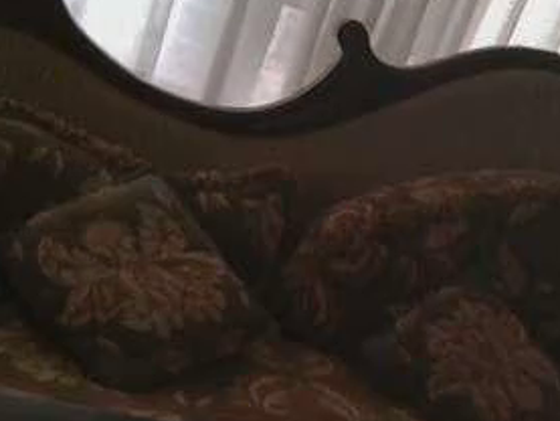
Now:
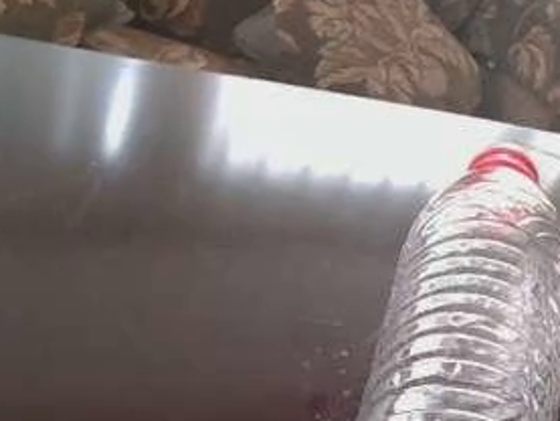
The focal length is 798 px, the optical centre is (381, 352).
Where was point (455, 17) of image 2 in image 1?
[552, 338]
